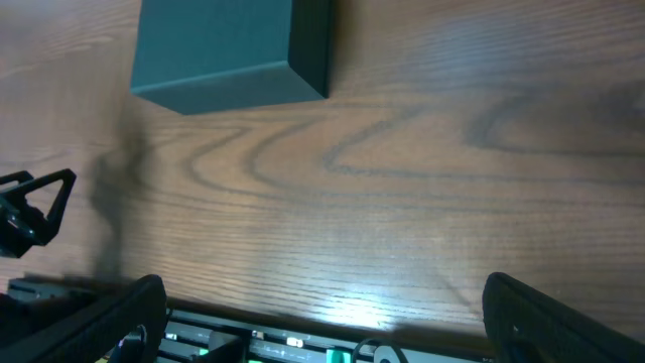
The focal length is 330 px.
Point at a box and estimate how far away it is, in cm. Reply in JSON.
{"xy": [232, 53], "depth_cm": 29.2}
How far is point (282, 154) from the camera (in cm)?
35.3
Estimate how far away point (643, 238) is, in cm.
22.2
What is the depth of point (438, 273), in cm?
27.2
